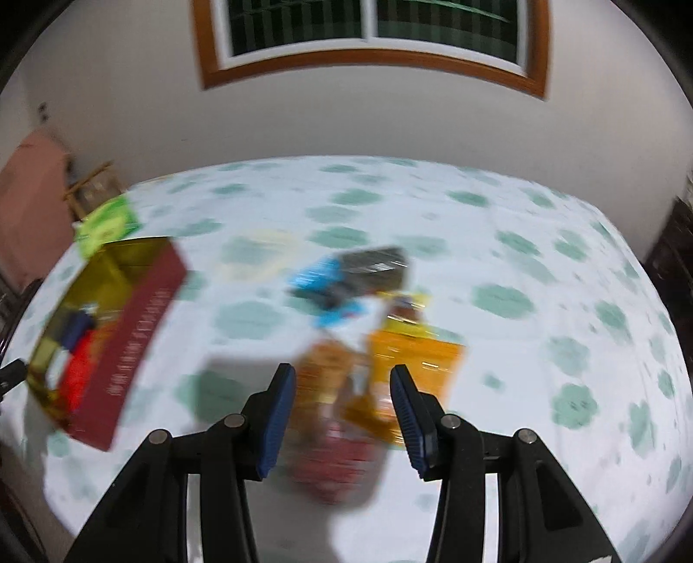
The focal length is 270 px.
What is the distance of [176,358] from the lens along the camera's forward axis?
0.680 feet

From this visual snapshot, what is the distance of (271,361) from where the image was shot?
206mm

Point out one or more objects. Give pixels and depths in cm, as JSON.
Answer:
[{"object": "tablecloth", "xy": [520, 260], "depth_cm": 27.1}]

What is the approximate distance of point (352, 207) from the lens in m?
0.347

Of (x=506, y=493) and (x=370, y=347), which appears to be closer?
(x=506, y=493)

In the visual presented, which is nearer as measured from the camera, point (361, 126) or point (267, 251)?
point (267, 251)

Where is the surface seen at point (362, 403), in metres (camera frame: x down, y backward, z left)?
(0.069, -0.166, -0.014)

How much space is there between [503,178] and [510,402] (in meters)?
0.469

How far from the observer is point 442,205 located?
35.0cm

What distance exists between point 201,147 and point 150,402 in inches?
53.68

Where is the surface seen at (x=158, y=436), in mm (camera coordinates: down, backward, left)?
(43, -61, 57)

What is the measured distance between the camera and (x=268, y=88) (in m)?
0.849

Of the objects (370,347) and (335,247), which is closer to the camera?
(370,347)

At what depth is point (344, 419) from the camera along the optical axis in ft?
0.552

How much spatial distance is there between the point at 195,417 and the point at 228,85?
1306 millimetres

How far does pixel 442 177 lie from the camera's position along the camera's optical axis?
1.356 ft

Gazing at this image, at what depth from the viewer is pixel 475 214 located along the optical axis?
1.095 ft

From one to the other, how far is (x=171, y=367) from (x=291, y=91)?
114.5 cm
